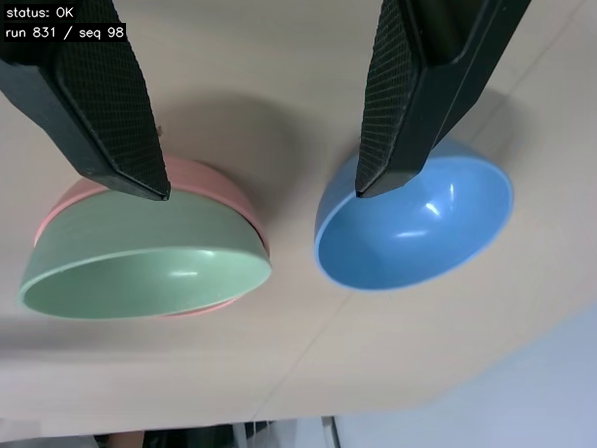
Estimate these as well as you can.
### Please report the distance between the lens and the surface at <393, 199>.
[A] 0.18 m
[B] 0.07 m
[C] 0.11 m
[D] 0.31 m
[D] 0.31 m

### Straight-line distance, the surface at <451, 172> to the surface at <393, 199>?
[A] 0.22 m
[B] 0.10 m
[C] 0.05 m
[C] 0.05 m

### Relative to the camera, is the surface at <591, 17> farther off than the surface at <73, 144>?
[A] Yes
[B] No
[A] Yes

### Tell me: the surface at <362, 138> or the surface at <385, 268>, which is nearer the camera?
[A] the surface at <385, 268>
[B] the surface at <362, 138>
[B] the surface at <362, 138>

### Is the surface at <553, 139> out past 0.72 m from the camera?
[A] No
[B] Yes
[A] No

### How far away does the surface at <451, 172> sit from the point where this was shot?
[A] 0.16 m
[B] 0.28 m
[B] 0.28 m

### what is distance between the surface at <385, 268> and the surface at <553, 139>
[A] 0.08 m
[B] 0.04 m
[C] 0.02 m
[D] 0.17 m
[D] 0.17 m

